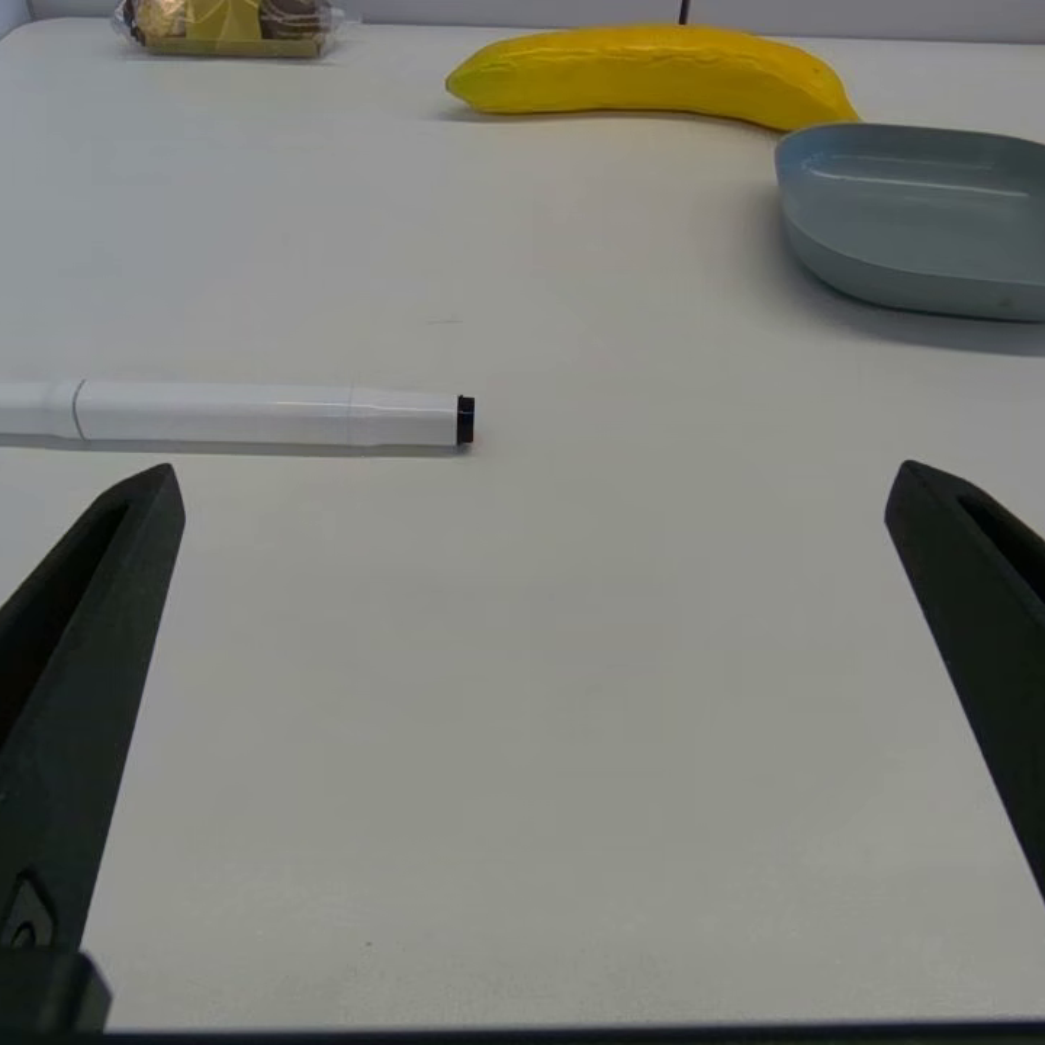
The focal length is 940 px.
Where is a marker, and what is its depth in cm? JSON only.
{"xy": [298, 415], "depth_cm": 27.9}
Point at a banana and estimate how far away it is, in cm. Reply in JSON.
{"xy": [711, 70], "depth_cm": 45.5}
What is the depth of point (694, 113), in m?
0.477
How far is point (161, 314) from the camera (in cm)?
33.9
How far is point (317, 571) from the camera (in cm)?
24.7
